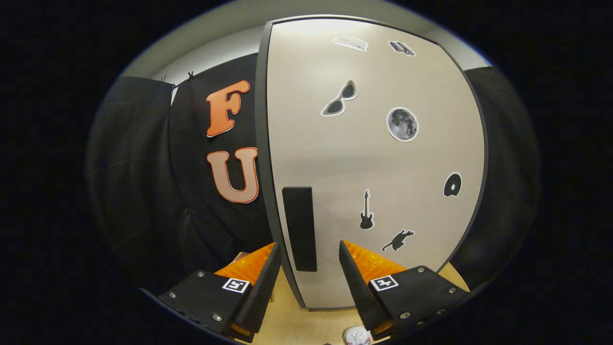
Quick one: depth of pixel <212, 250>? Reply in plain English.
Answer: It's roughly 68.8 centimeters from the lens.
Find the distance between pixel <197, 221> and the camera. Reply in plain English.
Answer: About 72.4 centimeters from the camera.
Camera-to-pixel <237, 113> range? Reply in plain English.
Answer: About 59.4 centimeters from the camera.
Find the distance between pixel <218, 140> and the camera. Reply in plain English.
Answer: Approximately 63.5 centimeters.
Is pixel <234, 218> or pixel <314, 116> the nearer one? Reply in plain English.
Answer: Pixel <314, 116> is the nearer one.
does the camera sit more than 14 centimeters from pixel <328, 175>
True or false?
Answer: true
